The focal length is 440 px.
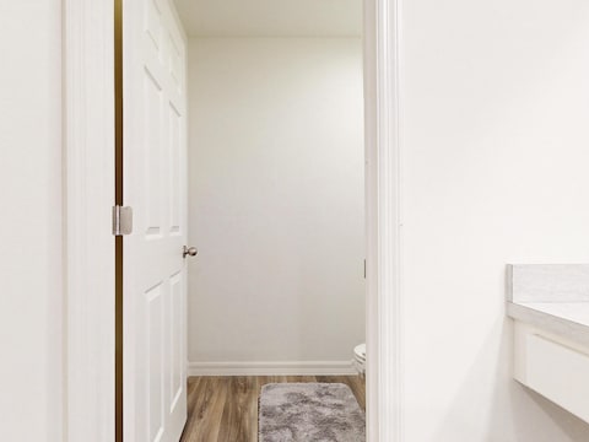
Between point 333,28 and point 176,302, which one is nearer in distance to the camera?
point 176,302

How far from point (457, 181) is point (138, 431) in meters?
1.16

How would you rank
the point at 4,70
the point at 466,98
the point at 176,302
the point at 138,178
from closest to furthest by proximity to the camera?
the point at 4,70
the point at 466,98
the point at 138,178
the point at 176,302

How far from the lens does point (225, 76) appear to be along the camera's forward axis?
2.94 m

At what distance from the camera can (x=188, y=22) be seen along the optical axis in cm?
272

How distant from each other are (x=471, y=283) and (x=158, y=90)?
1.23 m

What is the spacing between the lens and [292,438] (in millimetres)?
2064

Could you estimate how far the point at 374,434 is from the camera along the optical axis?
1117mm

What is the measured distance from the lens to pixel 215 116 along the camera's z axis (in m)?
2.93

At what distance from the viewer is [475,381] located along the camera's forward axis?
112 centimetres

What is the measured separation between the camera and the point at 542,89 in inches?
45.1

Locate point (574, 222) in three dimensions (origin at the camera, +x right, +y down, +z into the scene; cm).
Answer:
(71, 0, 115)

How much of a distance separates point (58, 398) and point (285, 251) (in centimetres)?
210

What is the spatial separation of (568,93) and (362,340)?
7.13 feet

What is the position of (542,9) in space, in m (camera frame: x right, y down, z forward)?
(0.62, -0.53, 1.14)

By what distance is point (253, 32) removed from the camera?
2.88 metres

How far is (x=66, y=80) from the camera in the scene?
921mm

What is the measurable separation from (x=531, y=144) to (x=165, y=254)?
1.26 metres

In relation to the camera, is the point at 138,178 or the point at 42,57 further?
the point at 138,178

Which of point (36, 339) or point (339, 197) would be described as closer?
point (36, 339)

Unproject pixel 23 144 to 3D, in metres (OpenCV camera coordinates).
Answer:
(-0.50, -0.14, 0.78)

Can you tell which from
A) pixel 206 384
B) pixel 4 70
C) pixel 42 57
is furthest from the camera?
pixel 206 384

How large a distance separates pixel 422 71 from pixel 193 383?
7.94 ft
